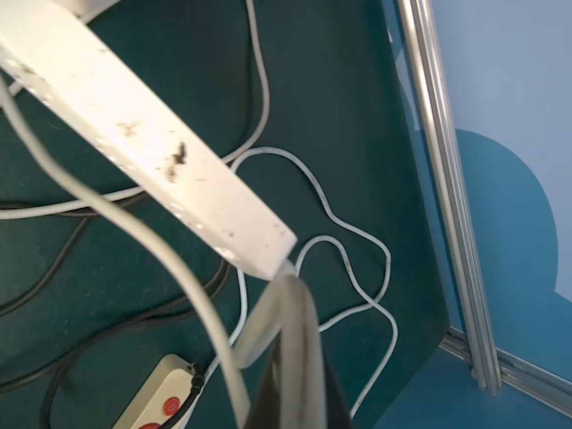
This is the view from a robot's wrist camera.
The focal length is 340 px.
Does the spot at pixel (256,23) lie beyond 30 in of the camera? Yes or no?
no
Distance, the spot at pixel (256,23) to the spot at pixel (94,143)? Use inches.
~12.7 in
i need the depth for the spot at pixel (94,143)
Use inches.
Depth: 4.6 in.
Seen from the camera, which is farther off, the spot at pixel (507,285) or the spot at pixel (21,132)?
the spot at pixel (507,285)
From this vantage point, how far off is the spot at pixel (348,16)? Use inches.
Its depth is about 17.8 in.
